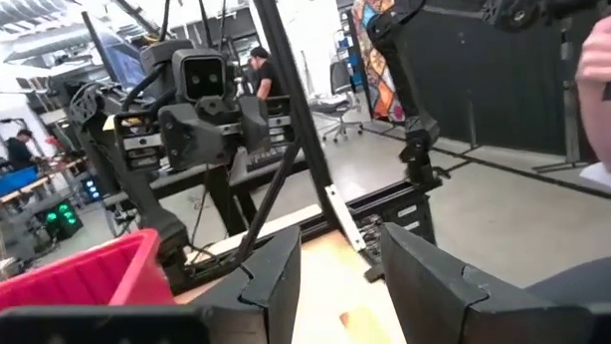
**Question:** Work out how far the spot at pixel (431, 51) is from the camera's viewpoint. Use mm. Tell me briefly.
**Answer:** In this image, the depth of the spot at pixel (431, 51) is roughly 3134mm.

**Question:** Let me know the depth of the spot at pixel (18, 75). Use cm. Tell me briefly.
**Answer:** Along the camera's viewing axis, the spot at pixel (18, 75) is 469.9cm out.

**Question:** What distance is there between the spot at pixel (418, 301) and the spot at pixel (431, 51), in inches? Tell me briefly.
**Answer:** As the crow flies, the spot at pixel (418, 301) to the spot at pixel (431, 51) is 137.8in.

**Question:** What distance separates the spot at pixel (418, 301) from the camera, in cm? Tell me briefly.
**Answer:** The spot at pixel (418, 301) appears at a camera distance of 7.6cm.

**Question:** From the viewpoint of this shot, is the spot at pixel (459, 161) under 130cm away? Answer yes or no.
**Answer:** No.

